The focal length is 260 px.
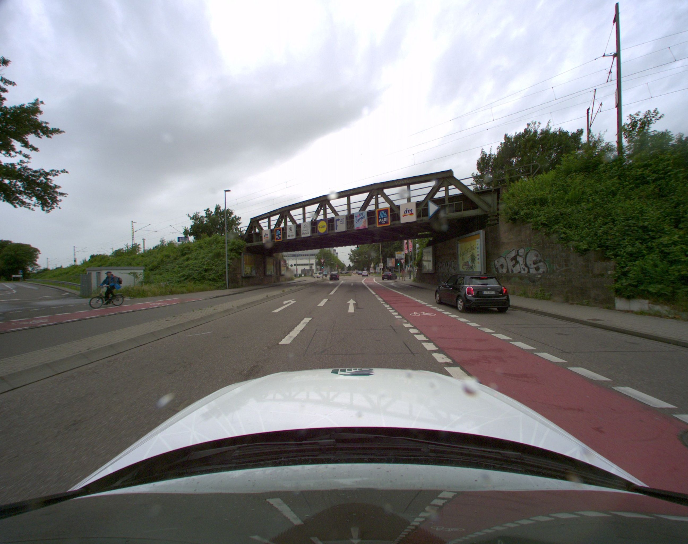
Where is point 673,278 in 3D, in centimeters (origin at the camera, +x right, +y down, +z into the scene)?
(913, 23, 724)

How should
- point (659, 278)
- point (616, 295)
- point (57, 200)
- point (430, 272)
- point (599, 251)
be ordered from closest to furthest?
point (659, 278), point (616, 295), point (599, 251), point (57, 200), point (430, 272)

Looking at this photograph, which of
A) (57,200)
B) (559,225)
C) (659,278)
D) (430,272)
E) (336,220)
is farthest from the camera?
(430,272)

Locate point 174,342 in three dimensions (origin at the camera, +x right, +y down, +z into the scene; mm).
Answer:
(-3889, 1580, 5739)

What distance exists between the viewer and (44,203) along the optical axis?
13664 mm

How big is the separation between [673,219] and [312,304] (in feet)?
46.3

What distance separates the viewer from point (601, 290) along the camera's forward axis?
894 cm

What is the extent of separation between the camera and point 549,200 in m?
12.4

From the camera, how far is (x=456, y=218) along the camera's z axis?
18053 millimetres

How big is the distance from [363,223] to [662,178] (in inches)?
644

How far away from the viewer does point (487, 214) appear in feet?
55.6

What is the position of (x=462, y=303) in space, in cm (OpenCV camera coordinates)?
(418, 119, 947)

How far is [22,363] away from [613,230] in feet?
52.6

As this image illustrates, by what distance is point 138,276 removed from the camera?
24.7 m

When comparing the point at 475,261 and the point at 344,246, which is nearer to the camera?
the point at 475,261

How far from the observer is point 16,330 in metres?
8.53

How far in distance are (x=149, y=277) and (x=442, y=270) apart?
28.9 metres

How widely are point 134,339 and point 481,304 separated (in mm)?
9546

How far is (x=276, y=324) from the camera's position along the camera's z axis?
760cm

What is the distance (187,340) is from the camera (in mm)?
5849

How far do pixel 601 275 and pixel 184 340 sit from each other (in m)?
13.1

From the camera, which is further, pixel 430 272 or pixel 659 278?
pixel 430 272

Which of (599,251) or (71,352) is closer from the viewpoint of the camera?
(71,352)
